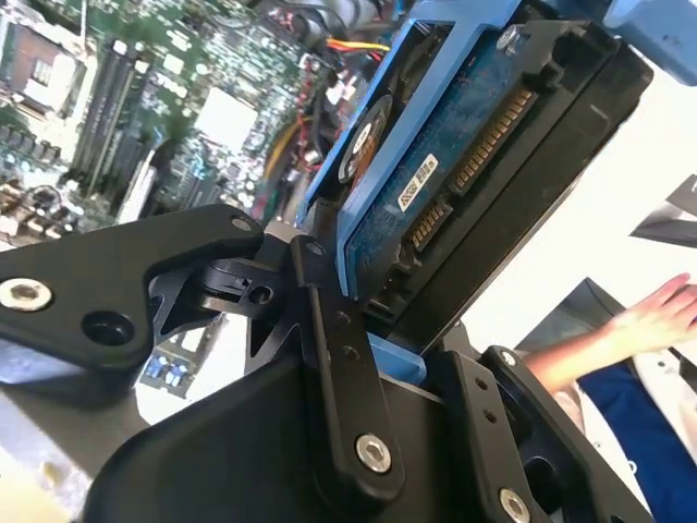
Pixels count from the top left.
Operator: Range to pixel (x=596, y=361)? Use mm. Roughly is fine. Return JSON.
Robot: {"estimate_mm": 757}
Operator: Let me know the depth of the disk @ (x=436, y=185). Use mm. Roughly is fine. Return JSON.
Robot: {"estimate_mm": 98}
Operator: How far away from the viewer does pixel (x=488, y=120) sit? Use mm. Roughly is fine. Return JSON.
Robot: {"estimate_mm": 90}
